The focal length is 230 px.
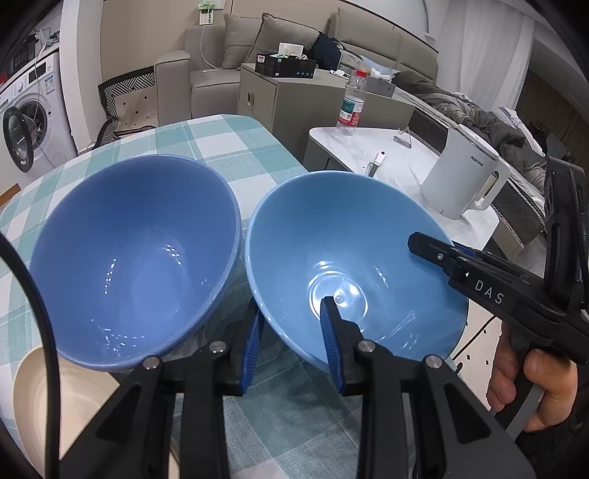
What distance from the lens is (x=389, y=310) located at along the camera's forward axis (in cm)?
18.5

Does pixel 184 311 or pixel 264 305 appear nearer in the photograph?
pixel 264 305

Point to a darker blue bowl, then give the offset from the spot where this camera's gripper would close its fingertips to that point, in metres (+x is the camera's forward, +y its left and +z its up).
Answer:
(133, 251), offset (0.046, 0.152, 0.029)

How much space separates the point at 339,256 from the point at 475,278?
0.125 m

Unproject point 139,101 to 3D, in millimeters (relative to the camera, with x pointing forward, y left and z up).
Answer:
(1227, 1232, 1150)

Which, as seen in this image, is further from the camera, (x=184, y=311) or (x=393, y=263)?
(x=393, y=263)

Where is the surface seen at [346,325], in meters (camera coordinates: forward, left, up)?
(0.093, -0.024, -0.035)

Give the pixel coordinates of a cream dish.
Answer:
(81, 399)

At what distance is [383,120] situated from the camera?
81.3 centimetres

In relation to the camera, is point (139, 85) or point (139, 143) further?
point (139, 85)

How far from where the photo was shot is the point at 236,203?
138mm

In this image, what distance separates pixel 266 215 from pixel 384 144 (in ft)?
2.308

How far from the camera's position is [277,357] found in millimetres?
167

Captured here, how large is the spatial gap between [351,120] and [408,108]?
481 mm

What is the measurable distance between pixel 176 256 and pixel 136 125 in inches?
68.21

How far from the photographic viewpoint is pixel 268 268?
146 millimetres

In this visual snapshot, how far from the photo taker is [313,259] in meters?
0.198

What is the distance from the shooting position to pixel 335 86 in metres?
0.626

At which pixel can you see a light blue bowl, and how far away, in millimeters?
(350, 251), 208 millimeters

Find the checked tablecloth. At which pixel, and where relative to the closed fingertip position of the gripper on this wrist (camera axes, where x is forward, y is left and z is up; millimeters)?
(221, 136), offset (229, 128, 229)

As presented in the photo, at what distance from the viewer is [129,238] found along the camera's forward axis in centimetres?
17.4
